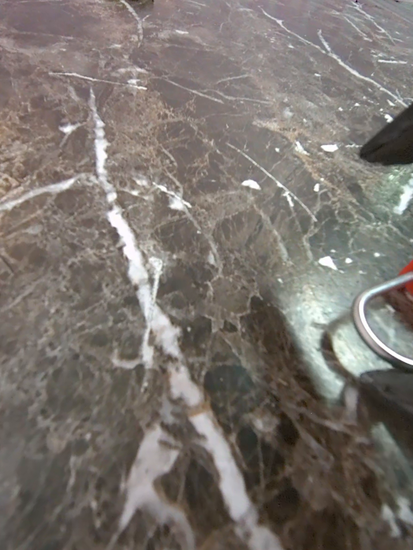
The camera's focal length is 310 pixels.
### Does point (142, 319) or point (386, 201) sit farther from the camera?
The more distant is point (386, 201).

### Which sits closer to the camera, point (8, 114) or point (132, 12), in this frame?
Point (8, 114), I think.

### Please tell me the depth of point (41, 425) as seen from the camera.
Point (41, 425) sits about 76mm away.

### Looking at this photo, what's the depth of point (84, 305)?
Looks like 97mm.

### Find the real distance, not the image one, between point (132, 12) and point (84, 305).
Around 321mm.

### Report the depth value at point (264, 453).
It's roughly 81mm from the lens.

